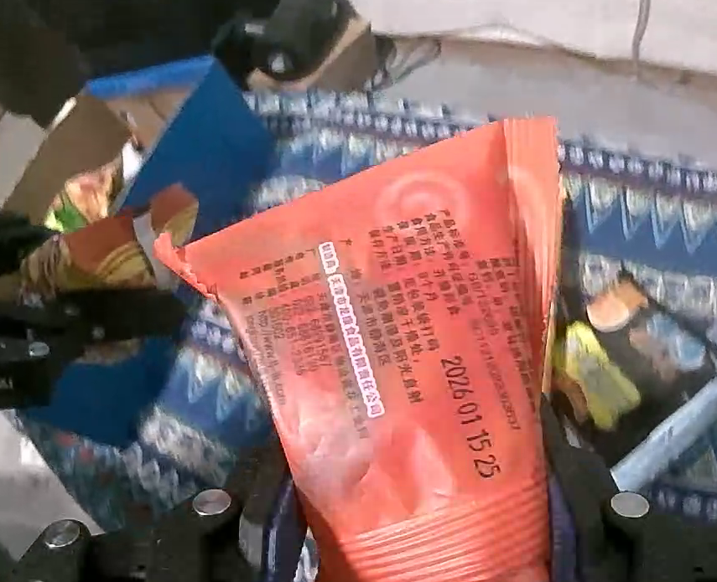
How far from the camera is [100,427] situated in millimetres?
348

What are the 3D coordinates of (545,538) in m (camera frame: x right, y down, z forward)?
(0.032, 0.045, 0.080)

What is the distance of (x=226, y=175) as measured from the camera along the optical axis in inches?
16.79

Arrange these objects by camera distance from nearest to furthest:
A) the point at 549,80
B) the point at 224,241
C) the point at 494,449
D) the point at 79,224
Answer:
1. the point at 494,449
2. the point at 224,241
3. the point at 79,224
4. the point at 549,80

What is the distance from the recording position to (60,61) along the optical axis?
71.4 cm

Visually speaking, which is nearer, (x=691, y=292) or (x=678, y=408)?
(x=678, y=408)

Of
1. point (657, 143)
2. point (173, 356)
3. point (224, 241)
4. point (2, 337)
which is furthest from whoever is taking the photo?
point (657, 143)

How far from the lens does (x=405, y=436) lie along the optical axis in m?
0.09

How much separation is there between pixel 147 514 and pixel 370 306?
1.030 feet

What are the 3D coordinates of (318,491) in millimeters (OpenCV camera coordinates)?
(-8, 36, 88)

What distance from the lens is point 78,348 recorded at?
6.42 inches

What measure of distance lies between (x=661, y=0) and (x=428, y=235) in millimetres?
856

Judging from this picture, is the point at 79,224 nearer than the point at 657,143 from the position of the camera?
Yes

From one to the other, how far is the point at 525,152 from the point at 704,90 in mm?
917

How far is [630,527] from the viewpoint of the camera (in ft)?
0.21

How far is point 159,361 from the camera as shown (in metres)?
0.39

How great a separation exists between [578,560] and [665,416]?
21.5 centimetres

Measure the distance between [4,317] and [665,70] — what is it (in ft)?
3.26

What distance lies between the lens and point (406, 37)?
1.03 metres

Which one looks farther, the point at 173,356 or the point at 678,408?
the point at 173,356

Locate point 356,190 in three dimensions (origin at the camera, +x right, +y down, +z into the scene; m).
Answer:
(-0.001, -0.020, 0.104)

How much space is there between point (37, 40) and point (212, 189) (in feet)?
1.92

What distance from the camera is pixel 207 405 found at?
0.35 metres
